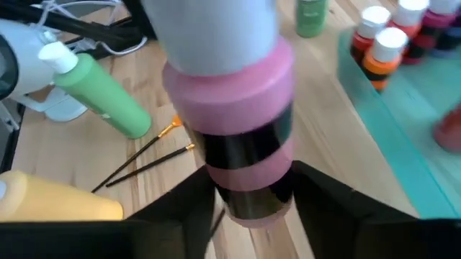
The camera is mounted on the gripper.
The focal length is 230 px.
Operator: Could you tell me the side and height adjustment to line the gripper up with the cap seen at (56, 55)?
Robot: Adjust 19.8 cm to the left and 4.4 cm up.
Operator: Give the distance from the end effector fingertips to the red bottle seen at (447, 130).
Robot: It measures 26.1 cm.
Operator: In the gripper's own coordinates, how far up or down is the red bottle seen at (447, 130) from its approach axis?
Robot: For the arm to point straight at the red bottle seen at (447, 130), its up/down shift in gripper coordinates is 3.3 cm down.
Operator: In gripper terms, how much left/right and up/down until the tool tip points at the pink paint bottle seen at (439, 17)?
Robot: Move 21.8 cm to the right and 8.2 cm up.
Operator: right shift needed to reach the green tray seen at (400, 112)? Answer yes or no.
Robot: Yes
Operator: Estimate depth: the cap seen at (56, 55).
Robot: Somewhere near 24.1 cm.
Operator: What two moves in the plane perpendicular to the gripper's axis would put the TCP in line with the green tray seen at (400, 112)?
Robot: The sideways and vertical offset from the gripper's axis to the green tray seen at (400, 112) is 20.1 cm to the right and 2.8 cm down.
